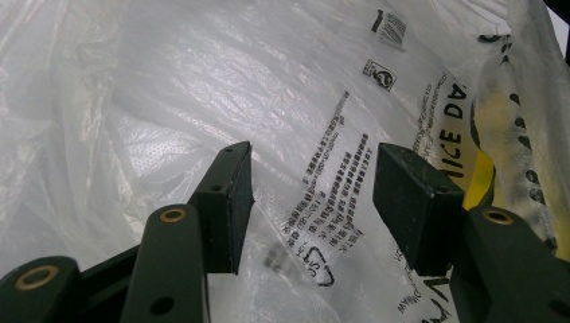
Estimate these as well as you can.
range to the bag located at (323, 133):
150 mm
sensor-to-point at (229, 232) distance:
75 mm
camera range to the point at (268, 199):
123 mm
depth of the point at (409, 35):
205 mm
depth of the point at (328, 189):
137 mm
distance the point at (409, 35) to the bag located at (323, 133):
115 mm
